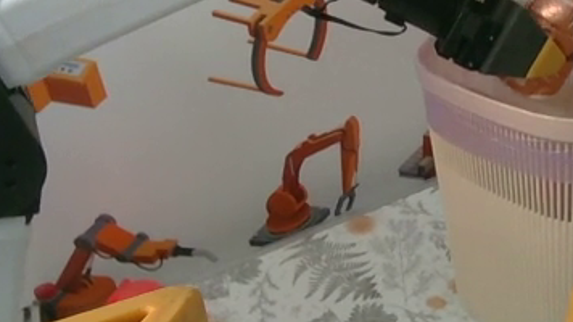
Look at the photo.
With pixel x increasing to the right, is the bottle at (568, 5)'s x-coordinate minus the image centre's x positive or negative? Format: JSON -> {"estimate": "positive"}
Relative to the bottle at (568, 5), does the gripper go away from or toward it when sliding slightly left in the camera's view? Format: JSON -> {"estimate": "away from"}
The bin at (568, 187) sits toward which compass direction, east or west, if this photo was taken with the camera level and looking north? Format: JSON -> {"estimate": "east"}
